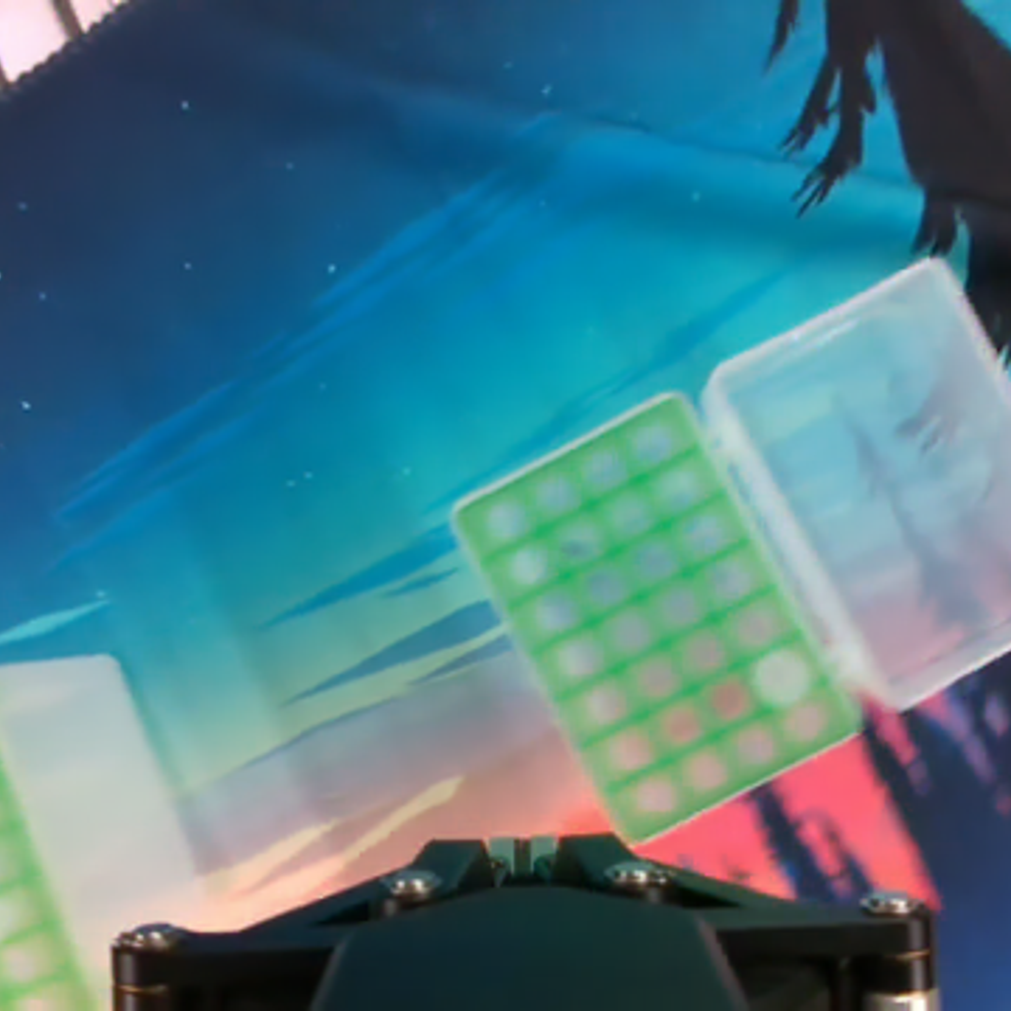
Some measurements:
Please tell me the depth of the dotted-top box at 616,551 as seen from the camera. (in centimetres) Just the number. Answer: 40.7
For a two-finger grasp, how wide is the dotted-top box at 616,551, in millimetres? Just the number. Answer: 82
